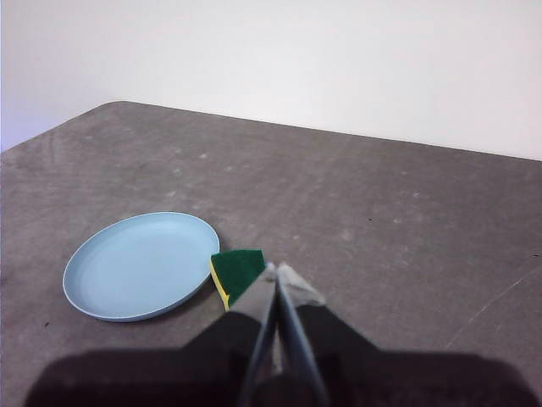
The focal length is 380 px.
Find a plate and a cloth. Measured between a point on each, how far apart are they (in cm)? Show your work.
Plate: at (140, 264), depth ≈ 52.1 cm
Cloth: at (235, 273), depth ≈ 44.9 cm
Gap across the image ≈ 13.8 cm
Depth gap = 52.1 − 44.9 = 7.2 cm
Distance = √(gap across the image² + depth gap²) = √(13.8² + 7.2²) = 15.6 cm
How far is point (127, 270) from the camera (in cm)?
51.1
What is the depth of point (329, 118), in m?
0.832
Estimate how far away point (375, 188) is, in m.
0.654
